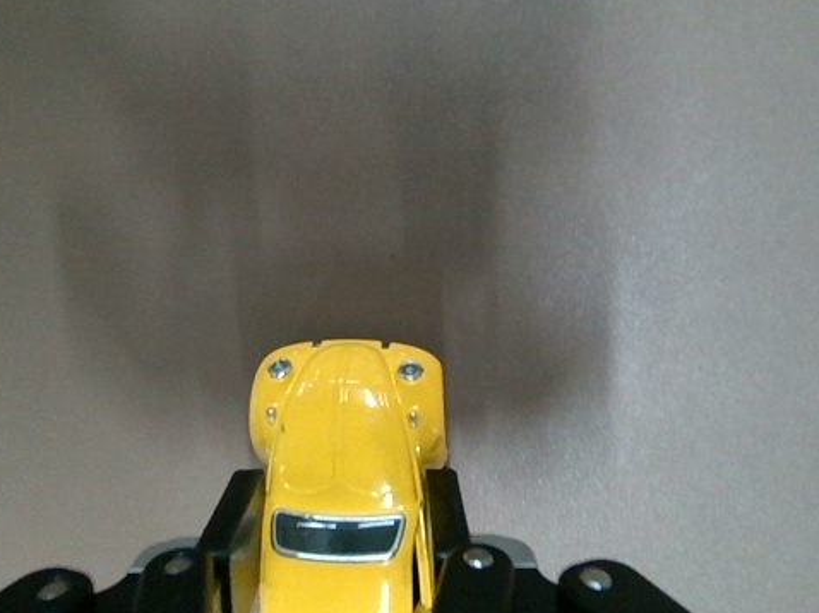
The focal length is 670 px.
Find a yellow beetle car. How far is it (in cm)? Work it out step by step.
Pixel: (345, 411)
Edges: (264, 505), (425, 501)
Size in the image = sqrt((425 - 264)^2 + (505 - 501)^2) = 161 px
Physical size: about 3.4 cm
Depth = focal length * physical size / size in the image = 670 * 3.4 / 161 = 14.1 cm
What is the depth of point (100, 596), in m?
0.11
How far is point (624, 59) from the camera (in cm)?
14.9
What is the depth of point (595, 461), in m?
0.16
